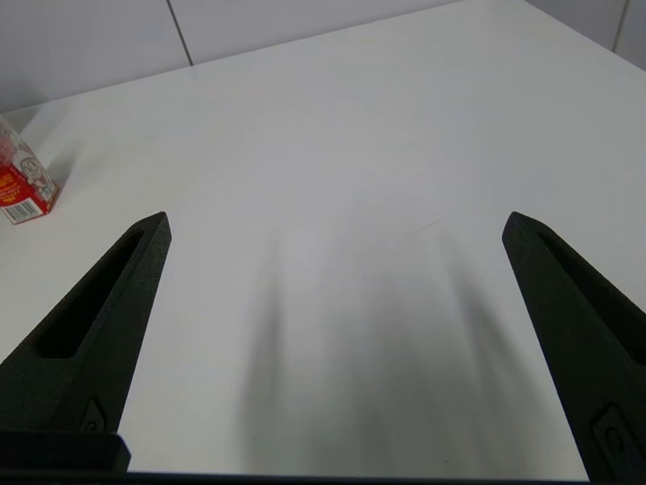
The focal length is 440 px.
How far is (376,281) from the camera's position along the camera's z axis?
0.26 m

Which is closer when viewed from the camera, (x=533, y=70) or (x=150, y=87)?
(x=533, y=70)

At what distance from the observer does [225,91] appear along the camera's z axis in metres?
0.49

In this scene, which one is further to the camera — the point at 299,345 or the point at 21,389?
the point at 299,345

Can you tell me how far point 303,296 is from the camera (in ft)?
0.84

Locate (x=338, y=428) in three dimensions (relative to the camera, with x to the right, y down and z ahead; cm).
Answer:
(0.7, 8.5, 19.8)

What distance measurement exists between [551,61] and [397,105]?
15.2cm

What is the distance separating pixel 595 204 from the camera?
28.0cm

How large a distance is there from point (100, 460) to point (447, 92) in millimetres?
416

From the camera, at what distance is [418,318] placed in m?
0.24

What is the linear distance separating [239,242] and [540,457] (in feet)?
0.68

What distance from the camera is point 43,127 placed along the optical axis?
505 mm

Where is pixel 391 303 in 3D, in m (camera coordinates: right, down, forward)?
(0.038, 0.034, 0.246)

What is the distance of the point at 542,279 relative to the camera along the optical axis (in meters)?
0.12

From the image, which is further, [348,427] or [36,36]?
[36,36]

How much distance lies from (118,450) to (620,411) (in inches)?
3.48

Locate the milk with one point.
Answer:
(1, 166)

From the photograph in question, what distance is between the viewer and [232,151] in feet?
1.29
